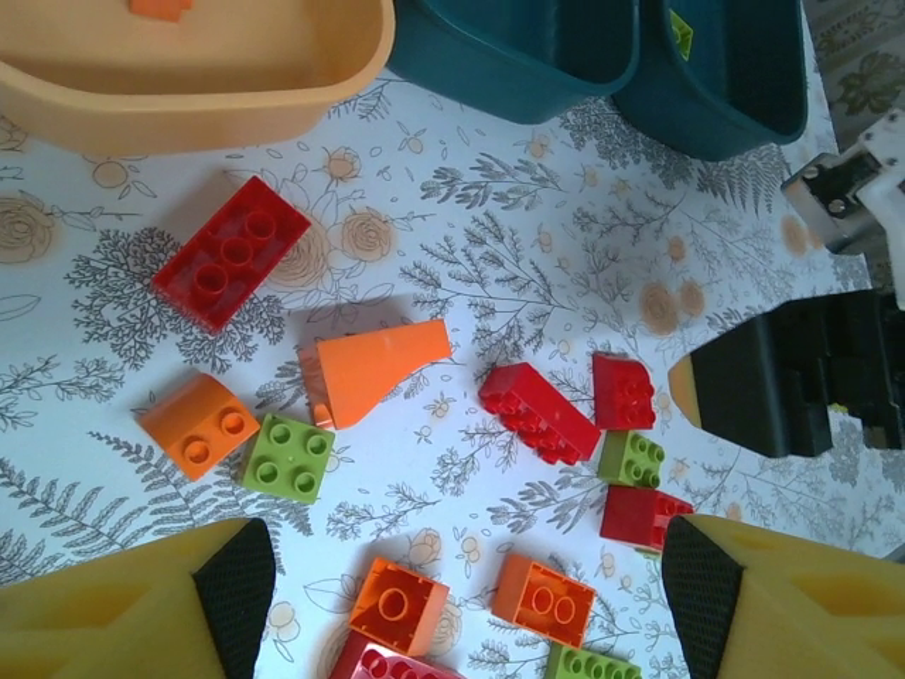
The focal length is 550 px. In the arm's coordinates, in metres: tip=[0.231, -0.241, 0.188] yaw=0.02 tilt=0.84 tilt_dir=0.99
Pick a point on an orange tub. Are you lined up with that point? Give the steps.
Orange tub: pixel (99, 78)
Where the gripper would land if lowered straight down: (264, 497)
Gap right in the picture ~ -0.075 m
Gap up in the picture ~ 0.174 m
Picture right, in the arm's axes = (cos(yaw), sin(yaw)) = (cos(0.02), sin(0.02)) = (1.000, 0.020)
Picture up, in the arm's axes = (-sin(yaw), cos(yaw)) = (-0.020, 1.000)
Move = gap right * picture right + gap up * picture up = -0.075 * (1.000, 0.020) + 0.174 * (-0.020, 1.000) = (-0.078, 0.172) m
Target = tip + move = (0.231, -0.241) + (-0.078, 0.172) = (0.153, -0.069) m
Distance to move = sqrt((-0.078)**2 + 0.172**2) = 0.189 m
Lined up (within 0.02 m)? 0.189 >= 0.02, so no
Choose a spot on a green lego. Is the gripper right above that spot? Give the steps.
Green lego: pixel (290, 453)
Where the gripper would land if lowered straight down: (264, 497)
Gap right in the picture ~ 0.009 m
Gap up in the picture ~ 0.018 m
Picture right, in the arm's axes = (cos(yaw), sin(yaw)) = (cos(0.02), sin(0.02)) = (1.000, 0.020)
Picture up, in the arm's axes = (-sin(yaw), cos(yaw)) = (-0.020, 1.000)
Move = gap right * picture right + gap up * picture up = 0.009 * (1.000, 0.020) + 0.018 * (-0.020, 1.000) = (0.009, 0.018) m
Target = tip + move = (0.231, -0.241) + (0.009, 0.018) = (0.240, -0.223) m
Distance to move = sqrt(0.009**2 + 0.018**2) = 0.02012 m
Lined up (within 0.02 m)? 0.02012 >= 0.02, so no
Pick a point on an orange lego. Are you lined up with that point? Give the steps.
Orange lego: pixel (202, 423)
Where the gripper would land if lowered straight down: (264, 497)
Gap right in the picture ~ -0.026 m
Gap up in the picture ~ 0.029 m
Picture right, in the arm's axes = (cos(yaw), sin(yaw)) = (cos(0.02), sin(0.02)) = (1.000, 0.020)
Picture up, in the arm's axes = (-sin(yaw), cos(yaw)) = (-0.020, 1.000)
Move = gap right * picture right + gap up * picture up = -0.026 * (1.000, 0.020) + 0.029 * (-0.020, 1.000) = (-0.027, 0.028) m
Target = tip + move = (0.231, -0.241) + (-0.027, 0.028) = (0.204, -0.213) m
Distance to move = sqrt((-0.027)**2 + 0.028**2) = 0.039 m
Lined up (within 0.02 m)? 0.039 >= 0.02, so no
